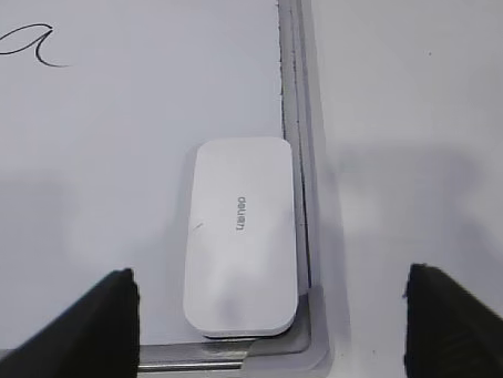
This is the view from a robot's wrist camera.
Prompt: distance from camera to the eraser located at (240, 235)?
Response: 31 centimeters.

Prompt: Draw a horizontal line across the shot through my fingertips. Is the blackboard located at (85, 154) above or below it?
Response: In the shot, the blackboard located at (85, 154) is above the fingertips.

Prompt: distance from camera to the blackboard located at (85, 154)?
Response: 39 centimeters.

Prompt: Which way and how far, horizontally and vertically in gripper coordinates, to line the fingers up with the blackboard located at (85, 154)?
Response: Left by 13 centimeters, down by 6 centimeters.

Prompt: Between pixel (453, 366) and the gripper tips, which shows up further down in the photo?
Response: In the photo, pixel (453, 366) appears further down.

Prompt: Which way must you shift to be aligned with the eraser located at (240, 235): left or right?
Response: Left.

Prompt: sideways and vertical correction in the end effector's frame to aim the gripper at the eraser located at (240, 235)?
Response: Left by 1 centimeter, down by 8 centimeters.

